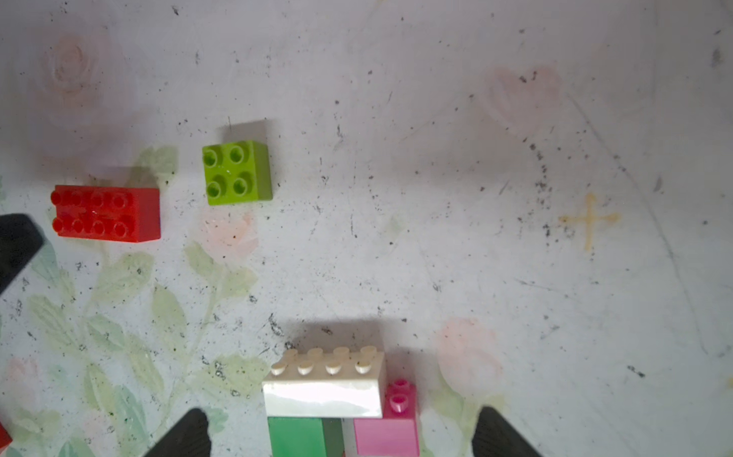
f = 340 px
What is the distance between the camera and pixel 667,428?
The depth is 177 mm.
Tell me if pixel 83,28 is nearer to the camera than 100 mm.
No
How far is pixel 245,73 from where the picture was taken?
195 mm.
